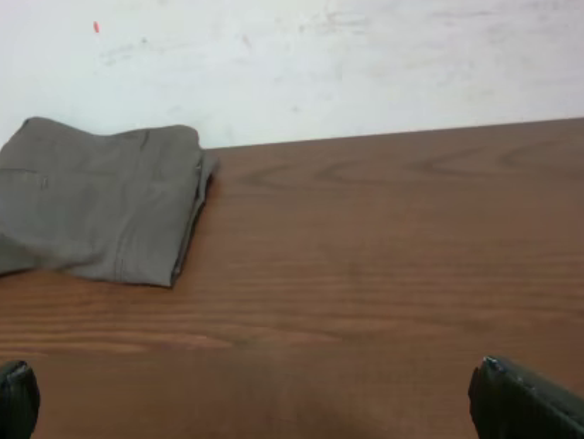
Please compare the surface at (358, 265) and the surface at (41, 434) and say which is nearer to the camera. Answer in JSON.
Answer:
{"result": "surface at (41, 434)"}
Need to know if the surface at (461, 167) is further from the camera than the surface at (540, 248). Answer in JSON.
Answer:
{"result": true}
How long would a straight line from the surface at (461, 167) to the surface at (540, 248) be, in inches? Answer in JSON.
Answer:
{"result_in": 5.9}
